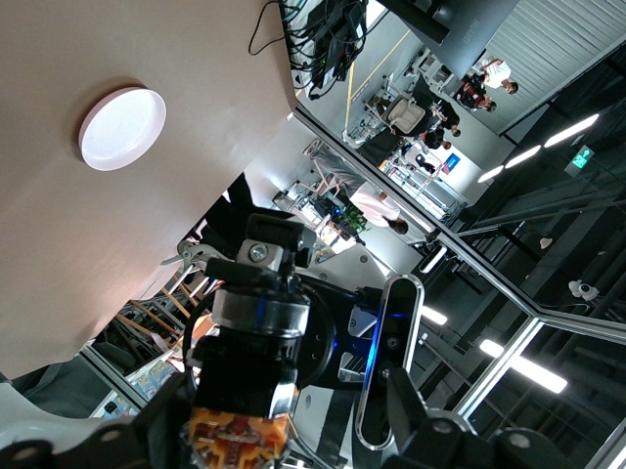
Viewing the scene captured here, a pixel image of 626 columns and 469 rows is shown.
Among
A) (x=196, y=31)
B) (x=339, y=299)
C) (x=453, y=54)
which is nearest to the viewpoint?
(x=339, y=299)

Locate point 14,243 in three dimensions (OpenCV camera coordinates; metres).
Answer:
(-0.570, 0.010, 0.709)

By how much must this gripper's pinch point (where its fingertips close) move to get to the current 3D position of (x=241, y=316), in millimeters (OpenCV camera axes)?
(-20, -31, -11)

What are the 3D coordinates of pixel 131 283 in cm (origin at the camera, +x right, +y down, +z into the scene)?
(-64.9, 15.9, 132.6)

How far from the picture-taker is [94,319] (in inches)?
50.70

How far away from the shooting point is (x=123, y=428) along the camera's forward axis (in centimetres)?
11.0

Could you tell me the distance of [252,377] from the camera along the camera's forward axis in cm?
14.5

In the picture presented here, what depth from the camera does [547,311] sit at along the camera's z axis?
3.925 ft

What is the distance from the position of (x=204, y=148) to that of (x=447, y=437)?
1.074m

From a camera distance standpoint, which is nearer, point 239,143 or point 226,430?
point 226,430

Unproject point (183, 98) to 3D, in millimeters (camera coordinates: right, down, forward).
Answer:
(-290, -307, 824)

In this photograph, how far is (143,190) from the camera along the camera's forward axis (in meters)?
0.958

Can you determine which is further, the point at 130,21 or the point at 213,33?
the point at 213,33

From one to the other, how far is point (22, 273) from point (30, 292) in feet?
0.327

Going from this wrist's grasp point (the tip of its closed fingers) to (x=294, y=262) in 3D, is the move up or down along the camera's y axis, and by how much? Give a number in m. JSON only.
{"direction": "up", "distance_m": 0.050}

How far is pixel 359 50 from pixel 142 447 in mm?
1334

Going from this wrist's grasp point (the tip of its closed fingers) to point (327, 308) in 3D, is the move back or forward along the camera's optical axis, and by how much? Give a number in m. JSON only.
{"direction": "forward", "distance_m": 0.096}

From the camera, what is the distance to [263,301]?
154 millimetres

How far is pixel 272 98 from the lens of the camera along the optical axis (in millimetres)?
1205

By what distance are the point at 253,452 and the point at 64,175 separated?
0.735m

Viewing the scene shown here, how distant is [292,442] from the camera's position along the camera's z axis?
248 mm

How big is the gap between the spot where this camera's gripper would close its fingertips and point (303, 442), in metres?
0.131

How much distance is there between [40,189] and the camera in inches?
26.26

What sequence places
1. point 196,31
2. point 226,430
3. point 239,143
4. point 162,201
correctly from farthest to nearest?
point 239,143 → point 162,201 → point 196,31 → point 226,430

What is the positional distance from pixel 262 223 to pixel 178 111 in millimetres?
757

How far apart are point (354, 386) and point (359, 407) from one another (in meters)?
0.020

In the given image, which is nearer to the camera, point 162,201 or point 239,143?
point 162,201
